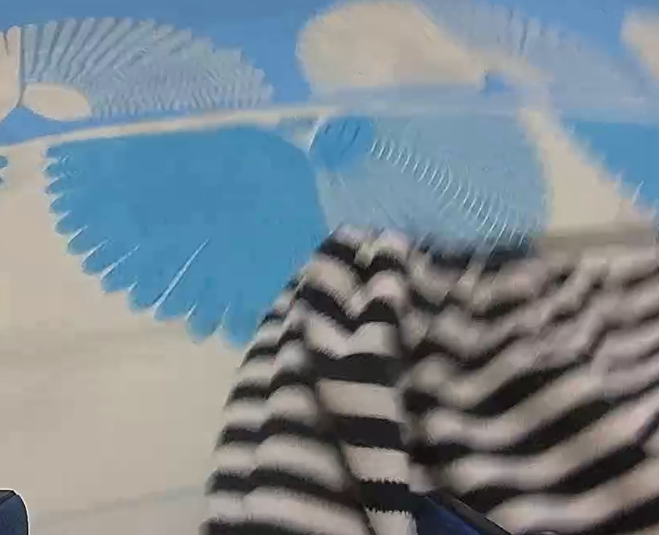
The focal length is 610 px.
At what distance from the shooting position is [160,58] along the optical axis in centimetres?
35.8

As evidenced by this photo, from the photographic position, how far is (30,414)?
0.638 ft

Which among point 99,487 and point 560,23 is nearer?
point 99,487

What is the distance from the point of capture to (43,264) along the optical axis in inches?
9.45

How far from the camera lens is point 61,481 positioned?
181mm

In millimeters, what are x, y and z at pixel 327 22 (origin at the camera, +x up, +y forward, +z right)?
(178, 413, 4)

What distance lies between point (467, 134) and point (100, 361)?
238 millimetres

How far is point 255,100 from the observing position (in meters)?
0.34

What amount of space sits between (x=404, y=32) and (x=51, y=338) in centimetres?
32.6

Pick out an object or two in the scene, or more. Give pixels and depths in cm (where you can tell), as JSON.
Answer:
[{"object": "blue-and-cream patterned bed cover", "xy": [98, 53], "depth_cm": 35.8}, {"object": "black-and-white striped knit garment", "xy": [528, 394]}]

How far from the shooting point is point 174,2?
41.6 cm

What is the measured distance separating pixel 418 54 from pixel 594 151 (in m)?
0.13

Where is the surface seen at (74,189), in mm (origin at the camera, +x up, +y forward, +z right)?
(40, 272, -121)

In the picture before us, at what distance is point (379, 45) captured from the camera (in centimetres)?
39.8

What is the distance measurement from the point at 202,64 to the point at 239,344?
207mm

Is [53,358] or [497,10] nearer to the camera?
[53,358]

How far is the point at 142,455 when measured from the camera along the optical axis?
0.19 m

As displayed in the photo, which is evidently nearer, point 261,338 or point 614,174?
point 261,338
